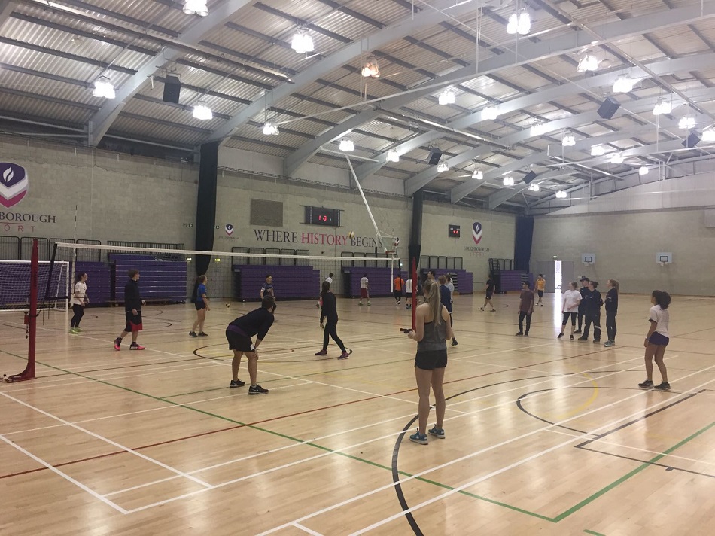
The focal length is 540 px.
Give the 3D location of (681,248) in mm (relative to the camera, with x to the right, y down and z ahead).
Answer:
(23265, -1378, 39000)

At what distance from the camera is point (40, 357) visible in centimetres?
1135

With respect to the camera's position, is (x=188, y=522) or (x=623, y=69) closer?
(x=188, y=522)

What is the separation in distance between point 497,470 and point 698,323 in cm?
1878

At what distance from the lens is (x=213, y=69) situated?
784 inches

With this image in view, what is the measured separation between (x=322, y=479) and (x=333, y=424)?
5.78 feet

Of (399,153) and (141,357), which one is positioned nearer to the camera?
(141,357)

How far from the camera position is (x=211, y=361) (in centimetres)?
1111

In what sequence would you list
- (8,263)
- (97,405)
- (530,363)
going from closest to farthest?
(97,405), (530,363), (8,263)

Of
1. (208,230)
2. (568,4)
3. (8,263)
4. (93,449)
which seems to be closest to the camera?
(93,449)

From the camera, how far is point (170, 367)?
10406 mm

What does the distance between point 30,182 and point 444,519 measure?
2346cm

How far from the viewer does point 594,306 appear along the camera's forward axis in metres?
14.6

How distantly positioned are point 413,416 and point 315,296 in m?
24.6

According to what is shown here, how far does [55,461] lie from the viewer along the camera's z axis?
5.34 m

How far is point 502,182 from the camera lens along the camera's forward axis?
4128 centimetres

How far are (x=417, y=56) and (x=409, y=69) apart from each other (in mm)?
1063

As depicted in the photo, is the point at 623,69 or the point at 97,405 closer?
the point at 97,405

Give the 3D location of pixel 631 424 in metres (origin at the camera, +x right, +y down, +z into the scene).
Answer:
(3.44, 1.96, 6.82)

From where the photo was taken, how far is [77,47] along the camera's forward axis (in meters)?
18.8

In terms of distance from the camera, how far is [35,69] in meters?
19.6

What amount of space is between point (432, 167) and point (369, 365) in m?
27.0

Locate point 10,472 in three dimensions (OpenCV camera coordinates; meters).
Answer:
(-3.20, 1.88, 5.01)
